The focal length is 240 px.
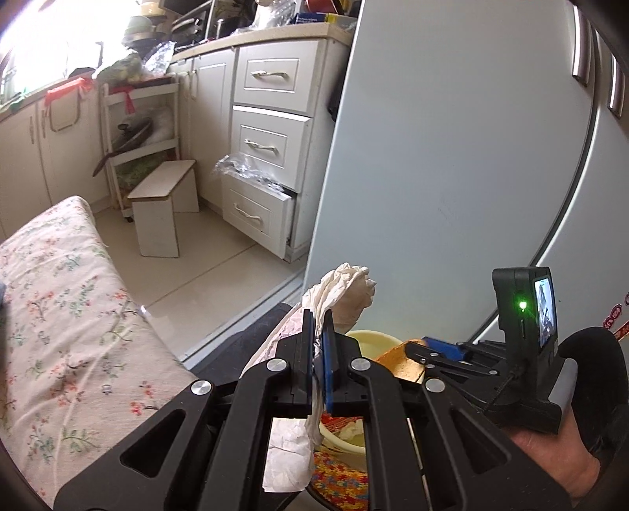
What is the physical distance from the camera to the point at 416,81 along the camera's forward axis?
25.0cm

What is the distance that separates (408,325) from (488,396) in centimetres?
36.4

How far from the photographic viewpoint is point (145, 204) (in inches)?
26.11

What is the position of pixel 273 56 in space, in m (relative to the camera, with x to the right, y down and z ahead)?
(-0.110, -0.552, 0.495)

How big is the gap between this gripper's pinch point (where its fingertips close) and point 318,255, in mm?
388

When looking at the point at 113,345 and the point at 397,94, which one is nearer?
the point at 113,345

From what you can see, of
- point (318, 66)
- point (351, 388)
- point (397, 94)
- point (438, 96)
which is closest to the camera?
point (351, 388)

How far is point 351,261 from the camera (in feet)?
1.540

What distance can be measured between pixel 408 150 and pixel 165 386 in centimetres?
38.7

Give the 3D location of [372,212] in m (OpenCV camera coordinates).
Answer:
(0.099, -0.074, 0.396)

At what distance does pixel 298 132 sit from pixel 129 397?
0.633 m

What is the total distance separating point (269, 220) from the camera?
737mm

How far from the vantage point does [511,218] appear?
251 millimetres

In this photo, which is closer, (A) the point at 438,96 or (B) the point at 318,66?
(A) the point at 438,96

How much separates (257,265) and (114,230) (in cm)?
74.4

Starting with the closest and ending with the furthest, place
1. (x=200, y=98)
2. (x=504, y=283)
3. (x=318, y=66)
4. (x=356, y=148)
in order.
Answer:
(x=504, y=283), (x=356, y=148), (x=318, y=66), (x=200, y=98)

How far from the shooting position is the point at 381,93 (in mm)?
290

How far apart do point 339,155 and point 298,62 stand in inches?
13.48

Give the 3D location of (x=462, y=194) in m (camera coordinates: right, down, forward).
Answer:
(0.211, -0.087, 0.289)

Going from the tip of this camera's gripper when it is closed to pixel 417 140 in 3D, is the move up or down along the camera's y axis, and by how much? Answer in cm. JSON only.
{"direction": "up", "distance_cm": 20.0}

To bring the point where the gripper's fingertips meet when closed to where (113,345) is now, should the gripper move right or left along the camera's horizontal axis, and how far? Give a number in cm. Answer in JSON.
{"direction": "left", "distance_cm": 15.6}

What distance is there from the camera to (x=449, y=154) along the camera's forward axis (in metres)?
0.275

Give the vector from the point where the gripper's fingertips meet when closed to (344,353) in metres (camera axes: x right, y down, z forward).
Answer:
(0.012, 0.002, -0.044)

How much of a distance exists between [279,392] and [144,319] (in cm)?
16.5

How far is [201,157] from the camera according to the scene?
900mm

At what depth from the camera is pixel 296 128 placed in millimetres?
573
